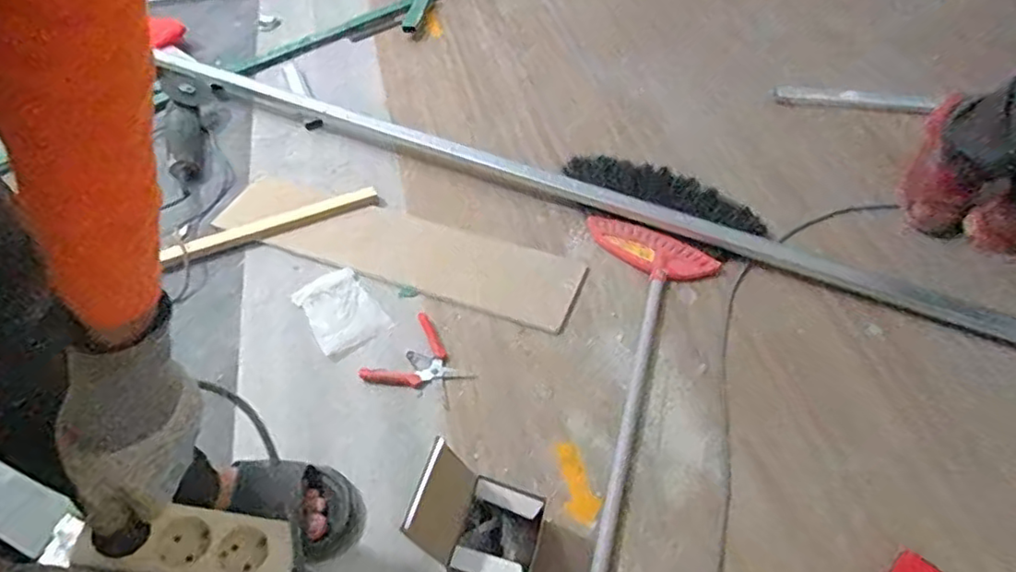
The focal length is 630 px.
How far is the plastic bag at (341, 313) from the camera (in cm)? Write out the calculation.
Edge pixels: (320, 276), (361, 346)
Real size ≈ 13.5 cm
Apparent size = √((361 - 320)² + (346 - 276)²) = 81 px
Depth = focal length · real size / apparent size = 630 · 13.5 / 81 = 105.0 cm
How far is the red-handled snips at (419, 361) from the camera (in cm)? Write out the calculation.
Edge pixels: (362, 380), (434, 324)
Real size ≈ 14.0 cm
Apparent size = √((434 - 362)² + (380 - 324)²) = 91 px
Depth = focal length · real size / apparent size = 630 · 14.0 / 91 = 96.9 cm
